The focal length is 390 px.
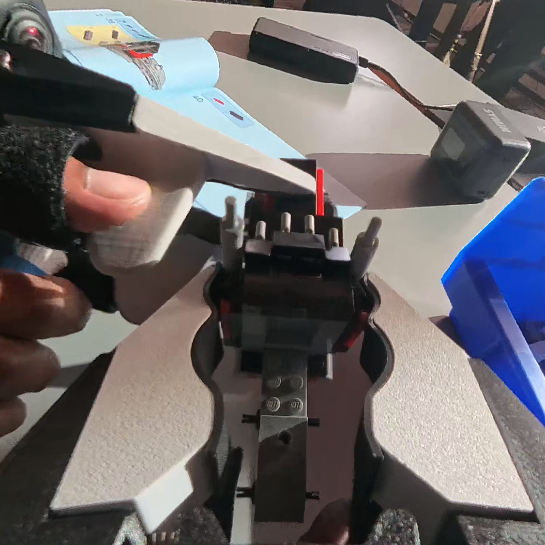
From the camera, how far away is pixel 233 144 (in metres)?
0.140

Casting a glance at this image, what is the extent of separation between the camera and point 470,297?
0.216 metres

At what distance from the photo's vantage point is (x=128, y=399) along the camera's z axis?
0.264 feet

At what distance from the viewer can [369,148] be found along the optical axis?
1.294 ft

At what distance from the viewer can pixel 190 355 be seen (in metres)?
0.092

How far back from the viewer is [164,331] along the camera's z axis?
0.101 metres

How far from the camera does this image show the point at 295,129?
38.7cm

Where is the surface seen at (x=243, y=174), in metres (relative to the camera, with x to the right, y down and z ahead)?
(-0.009, -0.033, 0.141)

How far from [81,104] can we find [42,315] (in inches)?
2.62

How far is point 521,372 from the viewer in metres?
0.175

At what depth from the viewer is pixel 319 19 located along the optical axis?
24.75 inches

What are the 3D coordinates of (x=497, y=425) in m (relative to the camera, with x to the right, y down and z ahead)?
(0.045, 0.030, 0.072)

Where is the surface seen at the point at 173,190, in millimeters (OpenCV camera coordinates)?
(-32, -26, 136)
